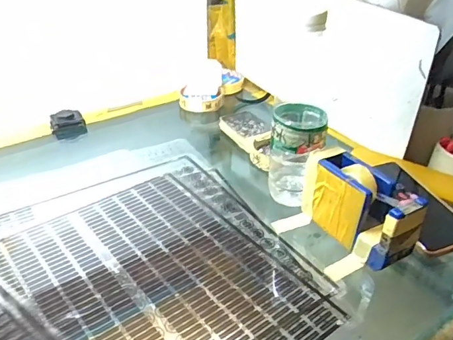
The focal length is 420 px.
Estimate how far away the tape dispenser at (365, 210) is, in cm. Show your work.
Opposite edges: (304, 179), (417, 242)
Physical size ~ 14.1 cm
Apparent size = sqrt((417 - 304)**2 + (242 - 179)**2) = 129 px
Distance from the camera = focal length * physical size / apparent size = 420 * 14.1 / 129 = 45.9 cm
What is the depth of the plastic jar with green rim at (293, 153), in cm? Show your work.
Opposite edges: (300, 103), (291, 207)
Physical size ~ 12.9 cm
Apparent size = sqrt((300 - 291)**2 + (207 - 103)**2) = 104 px
Distance from the camera = focal length * physical size / apparent size = 420 * 12.9 / 104 = 52.1 cm
